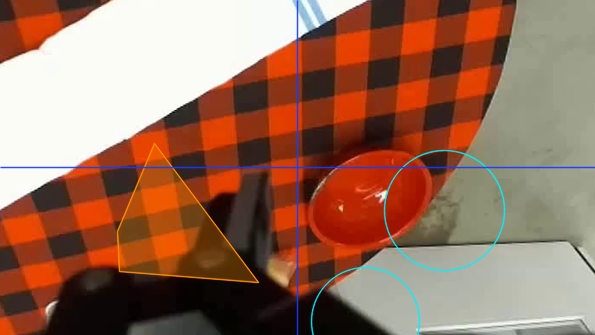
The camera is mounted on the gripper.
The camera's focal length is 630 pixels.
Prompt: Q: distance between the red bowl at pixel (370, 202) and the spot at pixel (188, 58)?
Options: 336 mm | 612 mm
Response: 336 mm

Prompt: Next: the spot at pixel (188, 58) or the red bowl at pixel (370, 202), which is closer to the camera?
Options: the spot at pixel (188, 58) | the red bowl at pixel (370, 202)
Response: the spot at pixel (188, 58)

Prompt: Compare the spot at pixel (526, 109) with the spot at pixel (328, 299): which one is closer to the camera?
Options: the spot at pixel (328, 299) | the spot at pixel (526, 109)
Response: the spot at pixel (328, 299)

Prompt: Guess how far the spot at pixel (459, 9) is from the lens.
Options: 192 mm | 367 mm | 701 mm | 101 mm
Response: 701 mm

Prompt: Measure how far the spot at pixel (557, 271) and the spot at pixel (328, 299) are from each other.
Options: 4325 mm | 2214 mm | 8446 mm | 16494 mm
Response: 2214 mm

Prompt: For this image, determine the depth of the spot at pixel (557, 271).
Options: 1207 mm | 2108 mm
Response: 2108 mm

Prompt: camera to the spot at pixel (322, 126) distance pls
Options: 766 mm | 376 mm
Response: 766 mm

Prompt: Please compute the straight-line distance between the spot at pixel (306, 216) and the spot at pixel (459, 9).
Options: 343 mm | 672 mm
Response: 343 mm

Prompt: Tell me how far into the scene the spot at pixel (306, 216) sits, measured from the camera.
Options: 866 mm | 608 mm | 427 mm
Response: 866 mm

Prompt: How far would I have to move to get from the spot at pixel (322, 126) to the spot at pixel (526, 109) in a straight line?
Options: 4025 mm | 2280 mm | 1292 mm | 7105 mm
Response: 1292 mm

